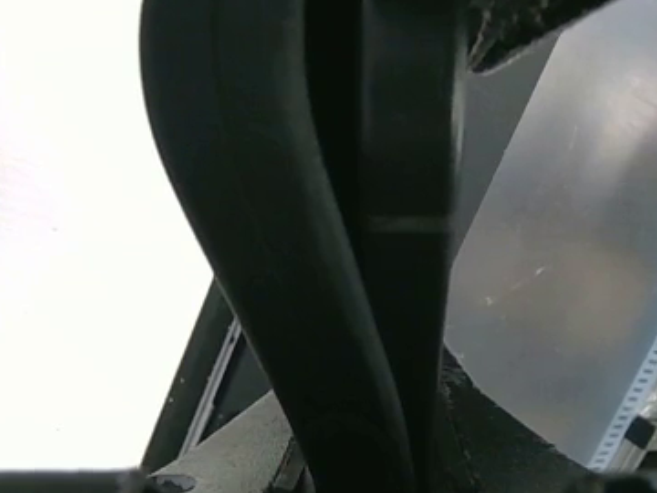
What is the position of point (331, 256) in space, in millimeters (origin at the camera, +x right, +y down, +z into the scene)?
(0, 1, 67)

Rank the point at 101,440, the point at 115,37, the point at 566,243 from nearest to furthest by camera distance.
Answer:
the point at 115,37 → the point at 101,440 → the point at 566,243

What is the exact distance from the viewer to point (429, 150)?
0.070 metres

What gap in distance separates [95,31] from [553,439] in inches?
20.49

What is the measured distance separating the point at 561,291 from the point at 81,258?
36.6 cm

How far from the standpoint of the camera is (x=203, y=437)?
402 millimetres

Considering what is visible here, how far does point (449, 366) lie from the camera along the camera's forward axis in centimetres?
12.3

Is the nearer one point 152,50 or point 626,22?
point 152,50

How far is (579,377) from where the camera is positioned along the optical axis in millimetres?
614

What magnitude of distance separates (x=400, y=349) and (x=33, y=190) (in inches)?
10.02

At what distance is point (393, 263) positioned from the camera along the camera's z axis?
0.250 ft

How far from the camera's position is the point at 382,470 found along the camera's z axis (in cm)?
8.3

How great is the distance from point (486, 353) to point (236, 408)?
0.666 feet

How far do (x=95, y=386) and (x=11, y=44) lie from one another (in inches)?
6.33

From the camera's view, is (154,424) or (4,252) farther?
(154,424)

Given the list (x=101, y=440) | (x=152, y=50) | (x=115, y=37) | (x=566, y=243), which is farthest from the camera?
(x=566, y=243)

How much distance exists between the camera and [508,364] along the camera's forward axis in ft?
1.777

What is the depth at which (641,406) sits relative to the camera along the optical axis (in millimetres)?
710

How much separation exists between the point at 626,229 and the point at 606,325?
0.304ft

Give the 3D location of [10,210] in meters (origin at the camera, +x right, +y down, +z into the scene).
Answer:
(-0.127, -0.014, 0.297)

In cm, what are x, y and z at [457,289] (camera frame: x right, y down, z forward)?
(8.6, 2.9, 47.2)

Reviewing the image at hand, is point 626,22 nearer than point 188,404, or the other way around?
point 188,404

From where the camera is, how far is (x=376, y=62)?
0.065 m
